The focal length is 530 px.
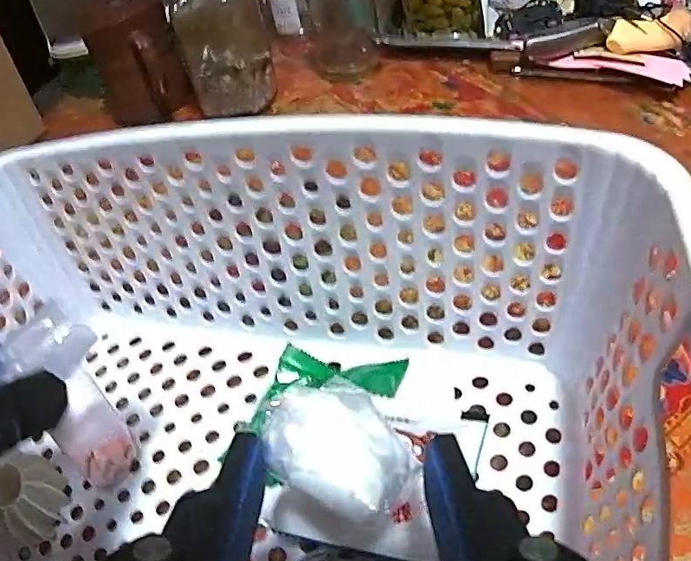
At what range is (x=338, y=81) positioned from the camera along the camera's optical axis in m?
0.468

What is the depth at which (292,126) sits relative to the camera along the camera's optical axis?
0.601ft

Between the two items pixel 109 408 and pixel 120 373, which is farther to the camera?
pixel 120 373

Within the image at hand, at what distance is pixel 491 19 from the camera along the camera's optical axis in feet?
1.476

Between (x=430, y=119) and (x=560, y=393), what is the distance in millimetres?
132

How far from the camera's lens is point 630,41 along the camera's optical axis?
39.5cm

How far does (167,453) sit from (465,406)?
0.452 ft

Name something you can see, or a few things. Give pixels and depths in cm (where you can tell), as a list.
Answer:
- green packet (342, 368)
- white ribbed cup (35, 496): 19.8 cm
- white cotton bag (342, 461): 11.4 cm

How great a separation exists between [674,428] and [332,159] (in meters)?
0.192

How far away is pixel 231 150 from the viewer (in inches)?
7.67

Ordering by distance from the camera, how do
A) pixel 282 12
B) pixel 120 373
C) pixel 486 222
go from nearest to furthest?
pixel 486 222 < pixel 120 373 < pixel 282 12

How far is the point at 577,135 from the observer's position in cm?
15.7

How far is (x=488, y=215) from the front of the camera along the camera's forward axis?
7.35 inches

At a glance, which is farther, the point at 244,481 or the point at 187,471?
the point at 187,471

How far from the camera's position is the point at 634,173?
0.482 feet

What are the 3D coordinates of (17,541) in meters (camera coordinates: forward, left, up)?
(0.197, 0.158, -0.123)

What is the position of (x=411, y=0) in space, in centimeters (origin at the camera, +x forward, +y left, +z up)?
(46.0, -6.4, 27.1)

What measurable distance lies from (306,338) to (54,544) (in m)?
0.162
